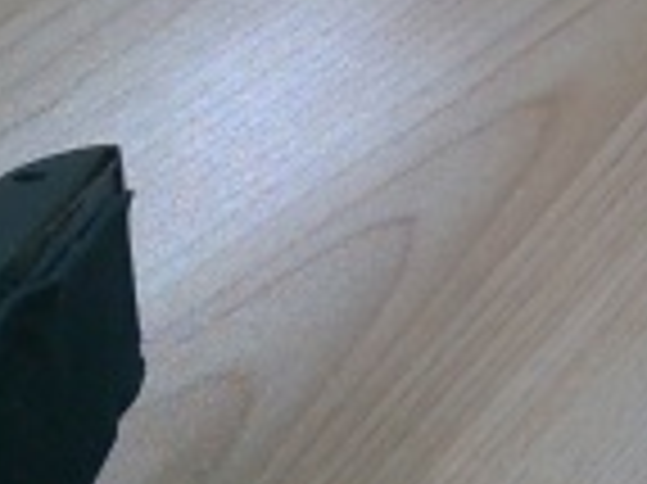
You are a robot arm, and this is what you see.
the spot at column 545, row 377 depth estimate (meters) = 0.164
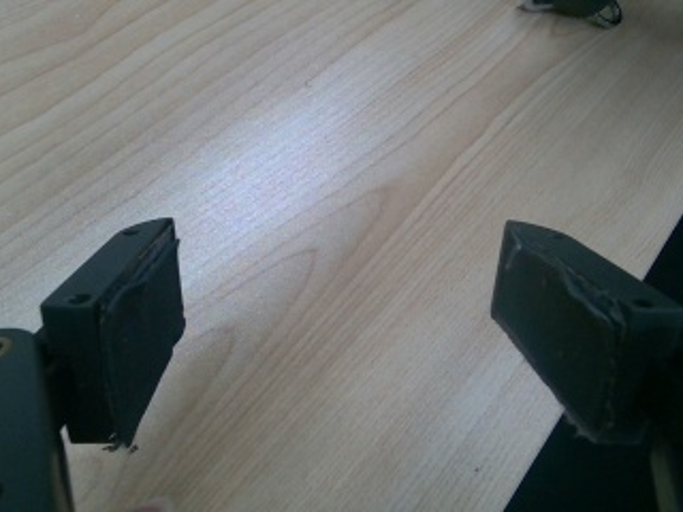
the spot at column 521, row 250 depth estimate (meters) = 0.099
